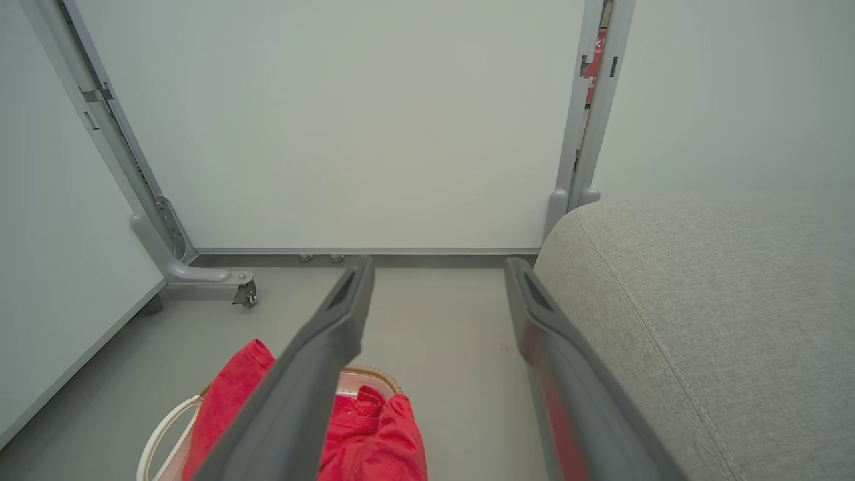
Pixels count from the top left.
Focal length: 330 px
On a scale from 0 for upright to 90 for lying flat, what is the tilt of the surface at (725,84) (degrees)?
2 degrees
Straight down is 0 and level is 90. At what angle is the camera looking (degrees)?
56 degrees
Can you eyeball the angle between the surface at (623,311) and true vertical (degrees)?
46 degrees
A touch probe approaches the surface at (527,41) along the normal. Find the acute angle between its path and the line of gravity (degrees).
88 degrees
